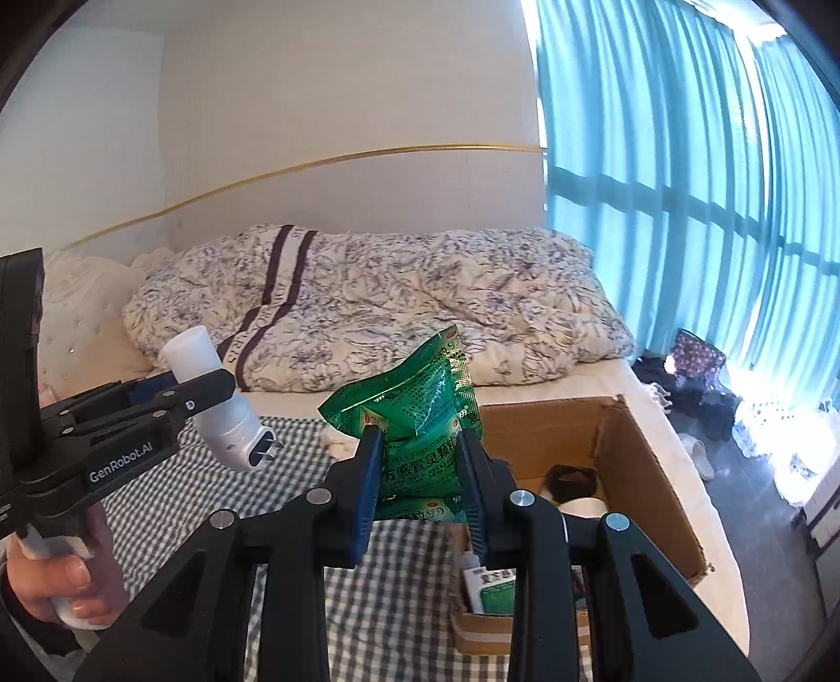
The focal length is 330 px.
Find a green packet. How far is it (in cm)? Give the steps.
Location: (421, 401)
Edges: (388, 371), (455, 495)
Span in the image = √((455 − 388)² + (495 − 371)²) = 141 px
Actual span ≈ 5.7 cm
Distance = focal length × actual span / span in the image = 330 × 5.7 / 141 = 13.3 cm
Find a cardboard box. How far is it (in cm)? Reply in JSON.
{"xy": [581, 432], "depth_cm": 40.5}
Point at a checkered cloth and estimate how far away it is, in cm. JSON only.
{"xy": [389, 607], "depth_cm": 30.4}
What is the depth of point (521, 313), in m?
0.72
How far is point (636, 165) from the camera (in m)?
1.06
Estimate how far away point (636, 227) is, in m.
1.21
